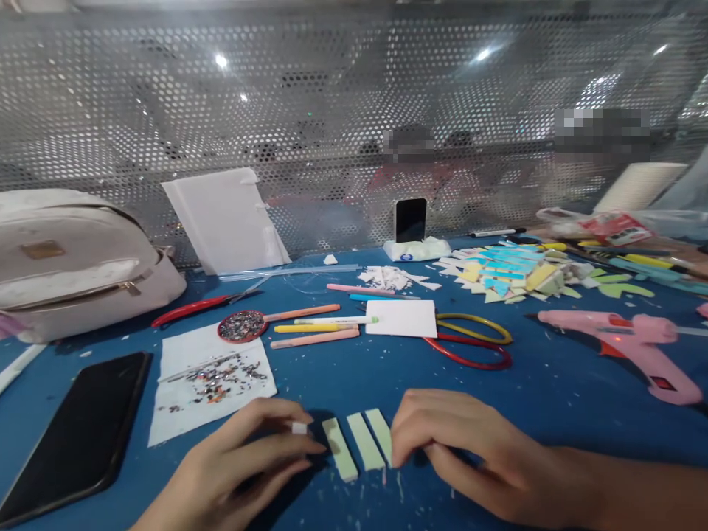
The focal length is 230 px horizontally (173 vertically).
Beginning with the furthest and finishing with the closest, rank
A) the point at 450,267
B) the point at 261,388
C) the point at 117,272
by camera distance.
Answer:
the point at 450,267 → the point at 117,272 → the point at 261,388

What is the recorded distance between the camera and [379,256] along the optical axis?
552 mm

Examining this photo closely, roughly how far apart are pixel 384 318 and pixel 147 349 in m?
0.349

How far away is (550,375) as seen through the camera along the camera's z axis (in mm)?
294

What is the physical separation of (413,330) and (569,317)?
0.594 ft

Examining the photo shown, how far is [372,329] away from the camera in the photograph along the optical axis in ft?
1.117

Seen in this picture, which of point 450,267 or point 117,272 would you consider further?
point 450,267

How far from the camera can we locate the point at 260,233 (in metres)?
0.454

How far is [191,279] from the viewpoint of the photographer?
1.506 feet

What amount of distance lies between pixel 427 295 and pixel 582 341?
193mm

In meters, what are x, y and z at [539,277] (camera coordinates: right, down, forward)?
(0.284, 0.024, 0.400)

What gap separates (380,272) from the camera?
0.469 meters

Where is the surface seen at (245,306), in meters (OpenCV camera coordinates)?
(-0.190, 0.096, 0.380)

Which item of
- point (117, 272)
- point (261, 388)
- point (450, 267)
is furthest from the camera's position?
point (450, 267)

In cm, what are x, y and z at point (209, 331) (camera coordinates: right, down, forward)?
(-21.9, 13.3, 32.4)

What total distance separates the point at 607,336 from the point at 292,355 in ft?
1.180

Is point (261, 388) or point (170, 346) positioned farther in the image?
point (170, 346)

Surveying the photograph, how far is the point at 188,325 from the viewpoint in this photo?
33.8 centimetres

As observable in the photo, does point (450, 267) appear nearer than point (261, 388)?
No

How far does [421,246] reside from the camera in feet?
1.758

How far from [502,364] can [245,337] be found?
0.332 m

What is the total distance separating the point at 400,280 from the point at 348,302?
11.9cm

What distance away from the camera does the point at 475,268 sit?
456 millimetres
